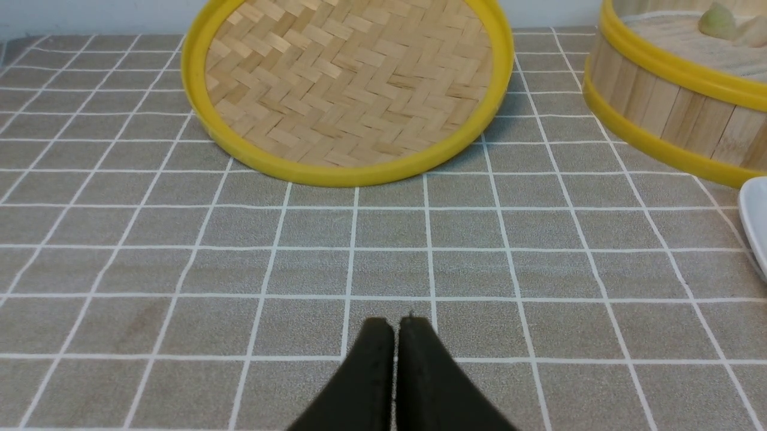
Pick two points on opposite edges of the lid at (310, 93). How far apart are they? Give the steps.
Actual span ≈ 23.4 cm
Opposite edges: (186, 93), (504, 93)
Apparent span = 504 - 186 = 318 px
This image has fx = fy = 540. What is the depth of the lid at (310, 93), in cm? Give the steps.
Distance = focal length × actual span / apparent span = 540 × 23.4 / 318 = 39.7 cm
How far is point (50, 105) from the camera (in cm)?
44.6
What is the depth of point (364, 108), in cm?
42.3
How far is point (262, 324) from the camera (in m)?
0.283
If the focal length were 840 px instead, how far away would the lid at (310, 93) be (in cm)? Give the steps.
Distance = focal length × actual span / apparent span = 840 × 23.4 / 318 = 61.8 cm
